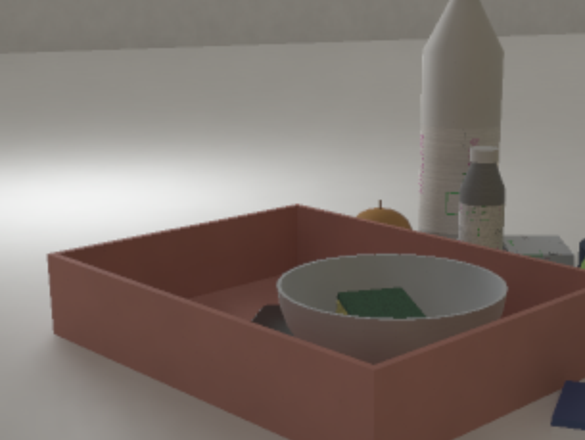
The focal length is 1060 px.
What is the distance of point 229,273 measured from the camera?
1095mm

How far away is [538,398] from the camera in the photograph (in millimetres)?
805

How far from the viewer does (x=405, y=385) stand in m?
0.692

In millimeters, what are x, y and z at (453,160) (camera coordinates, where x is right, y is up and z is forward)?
(173, 64, 1142)

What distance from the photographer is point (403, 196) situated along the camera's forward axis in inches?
60.93

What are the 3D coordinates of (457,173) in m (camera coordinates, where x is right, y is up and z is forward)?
(0.178, 0.049, 1.144)

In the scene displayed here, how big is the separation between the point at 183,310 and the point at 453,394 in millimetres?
219

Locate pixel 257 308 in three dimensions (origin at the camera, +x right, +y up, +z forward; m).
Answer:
(-0.033, -0.086, 1.031)

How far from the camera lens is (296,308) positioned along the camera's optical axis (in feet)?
2.648

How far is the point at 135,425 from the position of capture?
0.773m

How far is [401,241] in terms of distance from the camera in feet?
3.401

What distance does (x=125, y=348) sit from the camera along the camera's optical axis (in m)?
0.886

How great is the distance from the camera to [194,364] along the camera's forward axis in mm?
815
